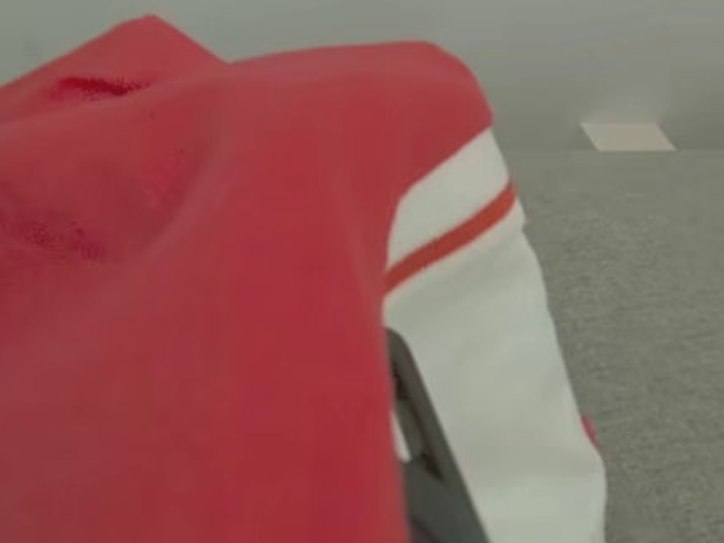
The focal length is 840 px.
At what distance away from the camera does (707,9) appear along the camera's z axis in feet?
1.634

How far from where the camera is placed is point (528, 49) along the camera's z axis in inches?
19.35

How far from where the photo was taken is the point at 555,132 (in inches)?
21.80

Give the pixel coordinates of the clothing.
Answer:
(76,435)

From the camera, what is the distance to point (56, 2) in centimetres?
39.3
